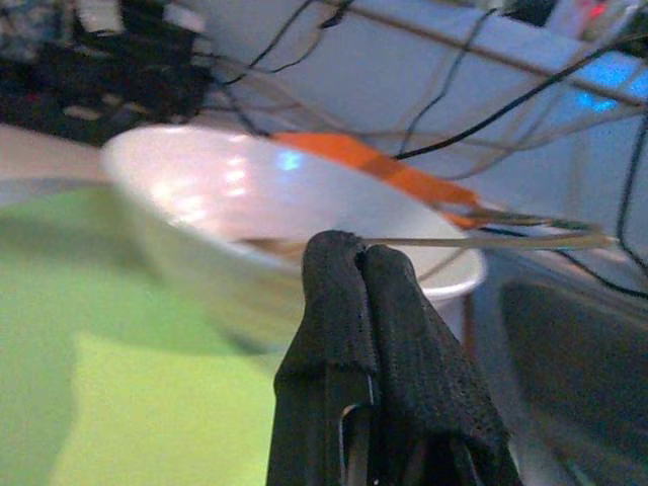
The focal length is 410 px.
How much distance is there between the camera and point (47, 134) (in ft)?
1.101

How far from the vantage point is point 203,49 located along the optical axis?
518 mm

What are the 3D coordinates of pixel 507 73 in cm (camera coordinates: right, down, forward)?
(20.9, -20.1, 46.1)

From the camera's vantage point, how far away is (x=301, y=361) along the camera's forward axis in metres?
0.062

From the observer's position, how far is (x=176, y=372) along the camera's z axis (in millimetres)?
156

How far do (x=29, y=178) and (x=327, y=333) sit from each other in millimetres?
278

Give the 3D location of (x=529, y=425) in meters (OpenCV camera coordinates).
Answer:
(0.105, 0.093, 0.208)

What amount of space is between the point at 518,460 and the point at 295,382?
17.2 cm

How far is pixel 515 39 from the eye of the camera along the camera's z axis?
0.449 m

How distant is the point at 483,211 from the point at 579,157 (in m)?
0.215

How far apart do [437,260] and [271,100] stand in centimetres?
43.8

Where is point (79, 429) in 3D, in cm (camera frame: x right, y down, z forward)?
(-7.7, 5.7, 12.5)

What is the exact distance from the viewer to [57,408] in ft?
0.420

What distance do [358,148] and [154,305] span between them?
0.985 feet

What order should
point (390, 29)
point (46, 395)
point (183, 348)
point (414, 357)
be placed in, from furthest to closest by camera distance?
point (390, 29), point (183, 348), point (46, 395), point (414, 357)

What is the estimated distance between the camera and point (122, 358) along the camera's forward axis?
6.02 inches

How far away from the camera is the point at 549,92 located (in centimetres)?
45.4

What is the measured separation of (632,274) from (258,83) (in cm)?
54.4

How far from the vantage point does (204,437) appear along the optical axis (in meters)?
0.135

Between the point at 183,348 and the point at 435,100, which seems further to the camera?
the point at 435,100

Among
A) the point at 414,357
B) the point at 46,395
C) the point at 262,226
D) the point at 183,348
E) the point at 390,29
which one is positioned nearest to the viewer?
the point at 414,357

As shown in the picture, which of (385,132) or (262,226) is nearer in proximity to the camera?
(262,226)
